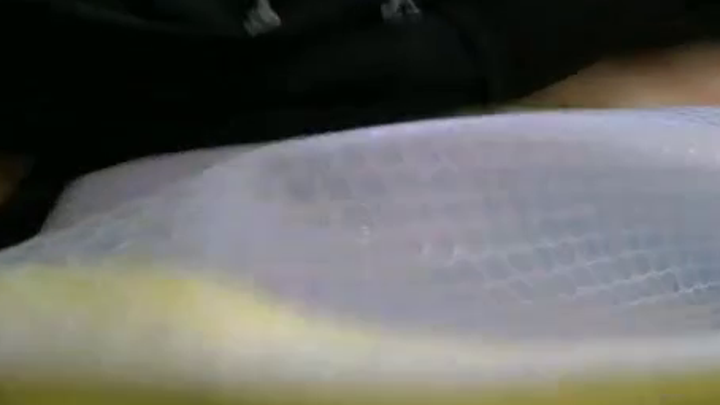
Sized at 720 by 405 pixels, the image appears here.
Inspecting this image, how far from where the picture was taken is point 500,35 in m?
0.22

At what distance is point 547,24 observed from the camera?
225 millimetres

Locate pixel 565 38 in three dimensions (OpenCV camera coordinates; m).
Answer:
(0.095, -0.075, 0.228)

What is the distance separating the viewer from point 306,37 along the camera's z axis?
0.664ft

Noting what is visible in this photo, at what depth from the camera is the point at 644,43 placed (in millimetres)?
252

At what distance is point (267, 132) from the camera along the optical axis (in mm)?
211

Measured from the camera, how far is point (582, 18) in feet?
0.75

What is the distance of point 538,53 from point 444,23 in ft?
0.15

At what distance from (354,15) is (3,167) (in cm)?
16.5

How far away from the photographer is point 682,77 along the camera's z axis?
254mm

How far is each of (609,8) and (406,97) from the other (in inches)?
4.35

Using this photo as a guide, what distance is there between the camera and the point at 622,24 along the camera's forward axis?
0.783 feet

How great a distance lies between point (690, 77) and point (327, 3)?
19.3 cm

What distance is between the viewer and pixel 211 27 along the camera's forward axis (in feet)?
0.63

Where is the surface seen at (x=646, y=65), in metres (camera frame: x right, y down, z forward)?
(0.152, -0.073, 0.259)

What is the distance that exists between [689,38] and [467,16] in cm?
13.7

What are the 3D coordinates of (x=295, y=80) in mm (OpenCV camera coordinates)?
(-25, -49, 208)
